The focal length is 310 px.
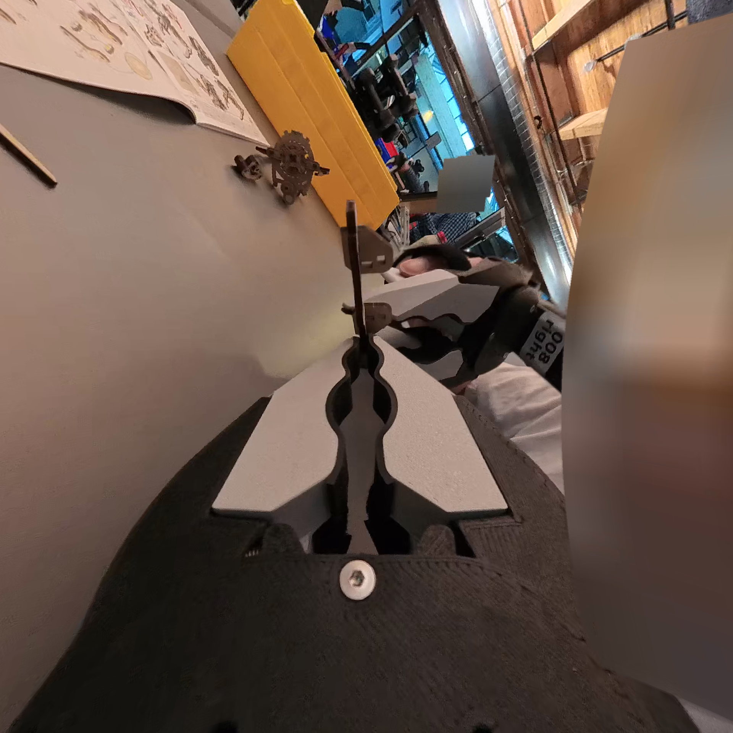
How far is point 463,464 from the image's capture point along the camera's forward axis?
7.4 cm

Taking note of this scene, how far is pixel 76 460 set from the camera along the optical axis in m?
0.095

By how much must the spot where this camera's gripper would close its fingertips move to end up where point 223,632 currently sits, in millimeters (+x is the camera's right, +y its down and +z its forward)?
(-20, 53, -108)

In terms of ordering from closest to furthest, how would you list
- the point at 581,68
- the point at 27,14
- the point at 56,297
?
the point at 56,297
the point at 27,14
the point at 581,68

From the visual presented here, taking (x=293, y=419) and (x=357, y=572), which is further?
(x=293, y=419)

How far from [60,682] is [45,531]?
58mm

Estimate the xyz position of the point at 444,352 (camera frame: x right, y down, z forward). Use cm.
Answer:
(5.1, -0.9, 19.9)

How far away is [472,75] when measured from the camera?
16.255 feet

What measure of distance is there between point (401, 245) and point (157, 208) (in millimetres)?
1311

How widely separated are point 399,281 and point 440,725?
152 millimetres

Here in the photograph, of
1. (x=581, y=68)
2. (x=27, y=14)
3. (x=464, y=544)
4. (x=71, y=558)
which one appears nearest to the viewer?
(x=464, y=544)

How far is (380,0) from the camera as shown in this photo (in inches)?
186.89

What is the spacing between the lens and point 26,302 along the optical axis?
0.101 m

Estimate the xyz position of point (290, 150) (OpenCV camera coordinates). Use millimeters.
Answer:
(-78, -221, 316)

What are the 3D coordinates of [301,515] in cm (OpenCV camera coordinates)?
(-1.4, 3.3, 6.7)

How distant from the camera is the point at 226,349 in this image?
0.555ft

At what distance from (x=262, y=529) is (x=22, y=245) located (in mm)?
133

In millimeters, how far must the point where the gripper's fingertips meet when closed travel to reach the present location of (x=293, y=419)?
74

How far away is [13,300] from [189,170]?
0.538 ft

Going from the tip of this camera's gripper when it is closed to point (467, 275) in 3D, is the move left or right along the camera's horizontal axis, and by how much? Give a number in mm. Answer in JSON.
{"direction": "right", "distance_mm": 55}

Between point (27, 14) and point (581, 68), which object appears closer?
point (27, 14)

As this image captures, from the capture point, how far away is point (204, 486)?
0.069 meters

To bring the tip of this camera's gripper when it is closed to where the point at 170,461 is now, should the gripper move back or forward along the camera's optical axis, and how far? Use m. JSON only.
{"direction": "back", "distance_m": 0.035}

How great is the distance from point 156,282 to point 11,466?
0.312ft

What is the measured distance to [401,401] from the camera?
9.4 centimetres

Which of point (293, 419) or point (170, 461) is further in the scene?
point (170, 461)

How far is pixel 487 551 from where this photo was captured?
2.26 inches
